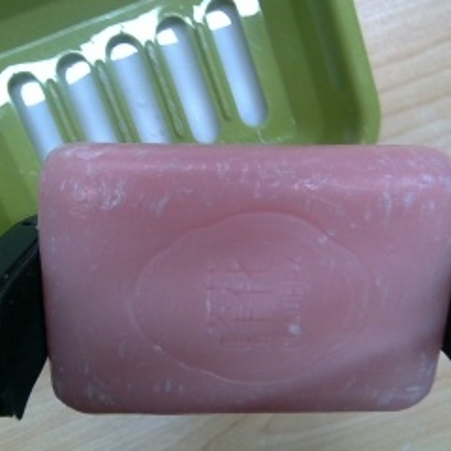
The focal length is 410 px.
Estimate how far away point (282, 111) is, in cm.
14.4
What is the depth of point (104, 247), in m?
0.068
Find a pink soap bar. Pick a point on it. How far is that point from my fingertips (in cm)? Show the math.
Where the fingertips would meet: pixel (232, 233), depth ≈ 11.2 cm
Pink soap bar: pixel (248, 262), depth ≈ 6.9 cm
Forward = object depth - fingertip depth = 6.9 - 11.2 = -4.3 cm
Right of the fingertips ≈ -0.1 cm
Down from the fingertips ≈ 0.4 cm
Distance = √(forward² + right² + down²) = √((-4.3)² + (-0.1)² + 0.4²) = 4.3 cm
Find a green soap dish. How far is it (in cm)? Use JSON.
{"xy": [8, 77], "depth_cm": 13.4}
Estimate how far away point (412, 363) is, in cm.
7.5
